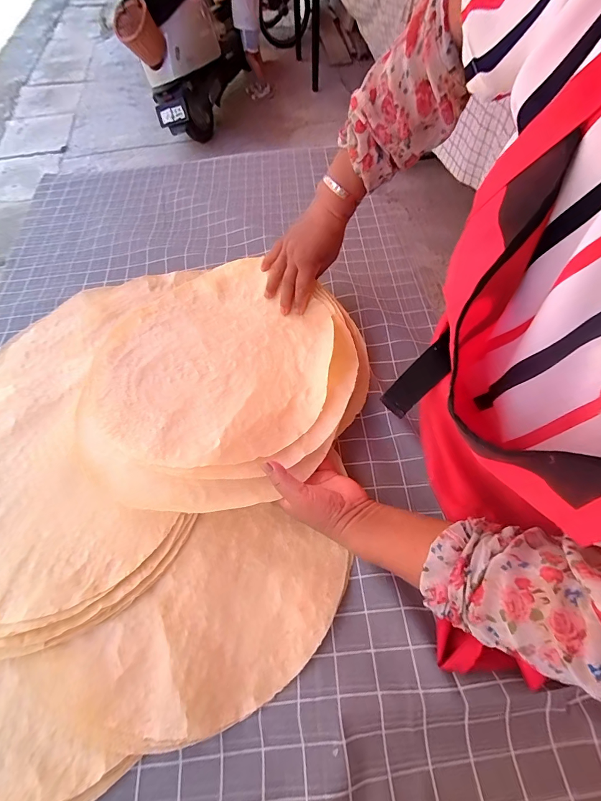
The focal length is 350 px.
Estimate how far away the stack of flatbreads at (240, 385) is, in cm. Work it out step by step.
Edge pixels: (83, 385), (368, 385)
Physical span ≈ 40.0 cm
Span in pixels = 368 - 83 = 285 px
Distance from the camera = focal length × physical span / span in pixels = 350 × 40.0 / 285 = 49.1 cm
